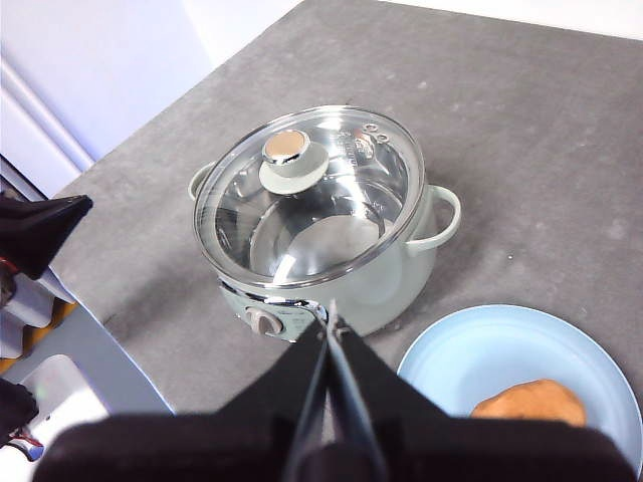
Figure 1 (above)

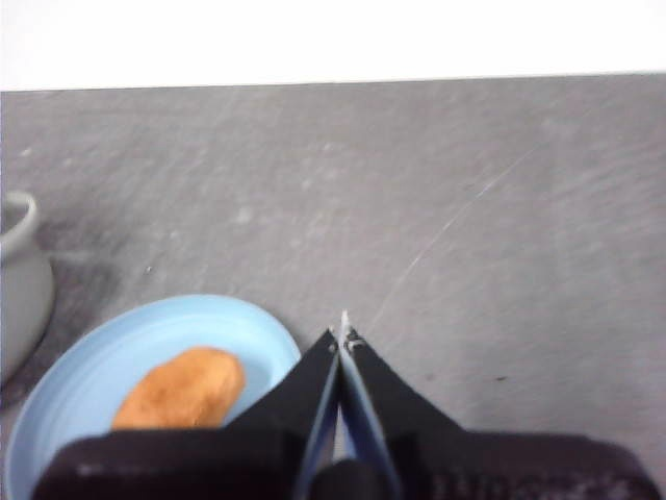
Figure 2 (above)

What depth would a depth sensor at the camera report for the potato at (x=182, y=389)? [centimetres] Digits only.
30.2
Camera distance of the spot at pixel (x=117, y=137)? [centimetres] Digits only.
65.5
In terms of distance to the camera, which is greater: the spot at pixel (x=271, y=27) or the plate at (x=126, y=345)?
spot at pixel (x=271, y=27)
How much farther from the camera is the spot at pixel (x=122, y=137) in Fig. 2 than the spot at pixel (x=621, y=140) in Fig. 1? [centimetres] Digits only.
10.0
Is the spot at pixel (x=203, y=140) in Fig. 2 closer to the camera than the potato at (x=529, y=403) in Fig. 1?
No.
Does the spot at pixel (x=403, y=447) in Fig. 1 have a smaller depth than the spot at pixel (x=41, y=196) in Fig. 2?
Yes.
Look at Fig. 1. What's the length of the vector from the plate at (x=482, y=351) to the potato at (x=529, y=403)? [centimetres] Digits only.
8.6
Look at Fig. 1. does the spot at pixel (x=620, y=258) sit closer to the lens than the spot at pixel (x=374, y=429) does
No.
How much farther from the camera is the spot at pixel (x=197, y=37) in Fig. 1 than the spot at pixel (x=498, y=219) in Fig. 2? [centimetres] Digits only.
99.2
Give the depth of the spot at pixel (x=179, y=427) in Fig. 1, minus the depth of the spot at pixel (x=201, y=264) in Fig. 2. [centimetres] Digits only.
-40.7
